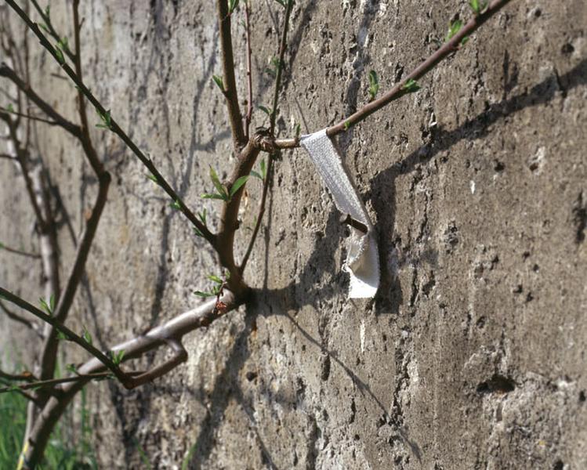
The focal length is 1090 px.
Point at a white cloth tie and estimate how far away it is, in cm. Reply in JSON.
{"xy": [350, 206], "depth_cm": 101.7}
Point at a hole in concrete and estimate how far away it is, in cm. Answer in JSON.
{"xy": [497, 385], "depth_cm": 90.4}
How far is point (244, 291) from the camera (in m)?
1.202
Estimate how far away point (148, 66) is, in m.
1.404
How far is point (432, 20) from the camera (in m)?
0.945
